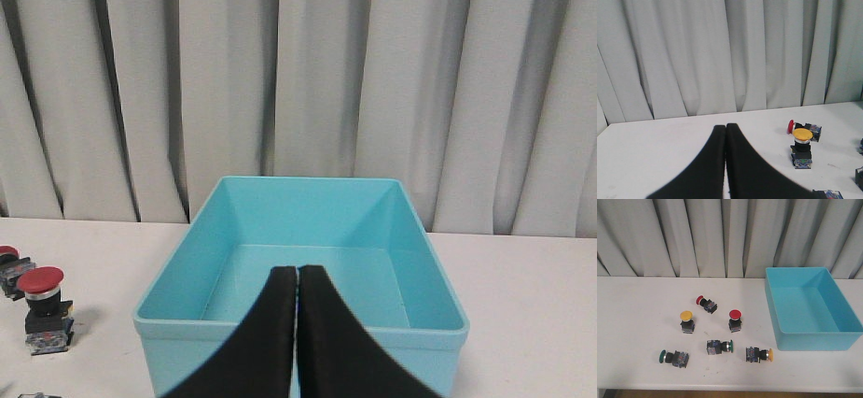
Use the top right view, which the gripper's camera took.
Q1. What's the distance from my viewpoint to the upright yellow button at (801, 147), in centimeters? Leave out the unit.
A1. 40.3

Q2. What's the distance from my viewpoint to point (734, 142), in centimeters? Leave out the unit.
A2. 9.4

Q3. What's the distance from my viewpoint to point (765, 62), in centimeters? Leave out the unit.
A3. 64.4

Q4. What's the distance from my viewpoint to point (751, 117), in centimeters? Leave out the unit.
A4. 65.2

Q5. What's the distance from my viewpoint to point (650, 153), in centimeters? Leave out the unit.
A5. 50.5

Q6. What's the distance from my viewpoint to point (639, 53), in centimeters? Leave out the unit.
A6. 59.7

